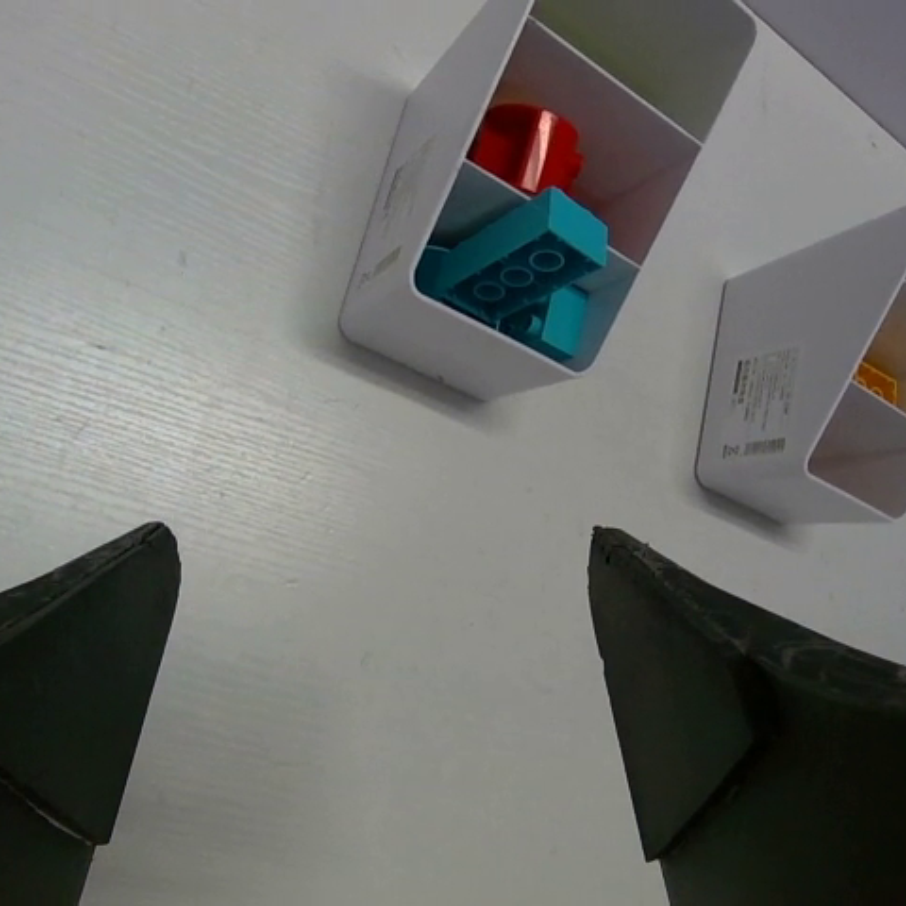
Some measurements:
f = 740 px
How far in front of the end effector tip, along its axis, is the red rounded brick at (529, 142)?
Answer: That'd be 19.5 cm.
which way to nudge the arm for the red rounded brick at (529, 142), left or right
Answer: Right, as far as I can tell.
